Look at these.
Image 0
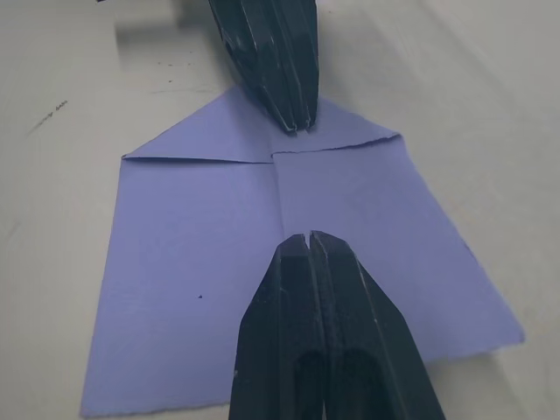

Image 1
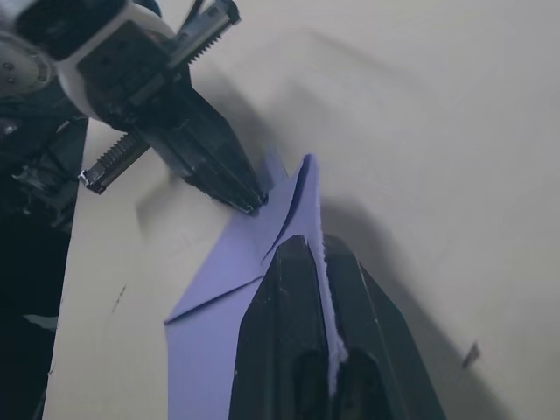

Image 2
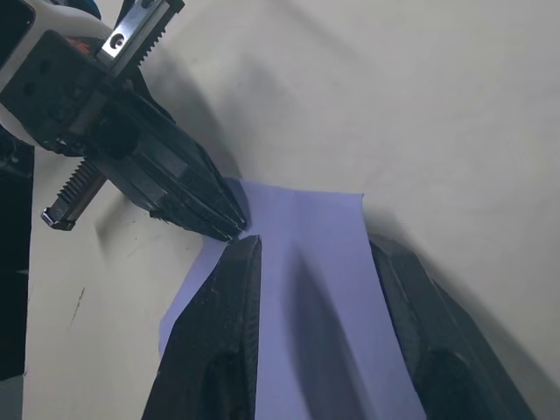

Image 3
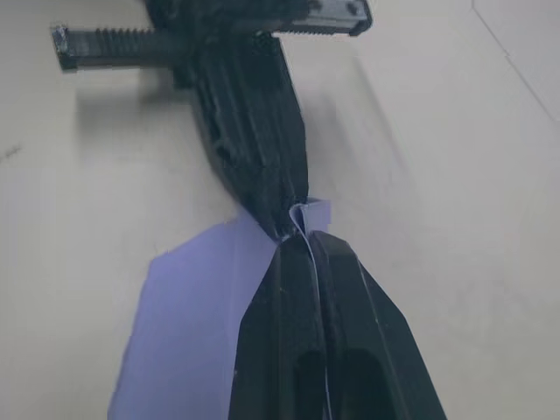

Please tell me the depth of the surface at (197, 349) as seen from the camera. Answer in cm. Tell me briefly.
Maybe 10.9 cm.
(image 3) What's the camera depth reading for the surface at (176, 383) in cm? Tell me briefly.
Approximately 10.4 cm.
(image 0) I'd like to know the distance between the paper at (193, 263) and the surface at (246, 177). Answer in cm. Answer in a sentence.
My estimate is 3.5 cm.
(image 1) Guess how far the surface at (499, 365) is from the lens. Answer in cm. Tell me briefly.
Depth: 8.9 cm.
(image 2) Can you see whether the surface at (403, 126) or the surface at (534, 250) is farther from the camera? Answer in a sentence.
It would be the surface at (403, 126).
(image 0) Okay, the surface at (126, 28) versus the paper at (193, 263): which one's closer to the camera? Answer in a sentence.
Pretty sure it's the paper at (193, 263).
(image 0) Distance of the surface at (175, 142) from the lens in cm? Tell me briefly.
Approximately 12.7 cm.
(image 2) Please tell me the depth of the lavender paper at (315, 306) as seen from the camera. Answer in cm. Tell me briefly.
Around 10.1 cm.
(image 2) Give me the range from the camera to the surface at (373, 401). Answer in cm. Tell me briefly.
Close to 8.2 cm.
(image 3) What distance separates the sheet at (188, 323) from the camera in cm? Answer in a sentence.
I'd estimate 11.1 cm.
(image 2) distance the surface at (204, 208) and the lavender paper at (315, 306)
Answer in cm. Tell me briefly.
Around 5.7 cm.
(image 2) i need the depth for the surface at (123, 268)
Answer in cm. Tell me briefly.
17.1 cm or so.
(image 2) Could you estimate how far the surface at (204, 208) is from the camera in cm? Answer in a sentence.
That's 13.0 cm.
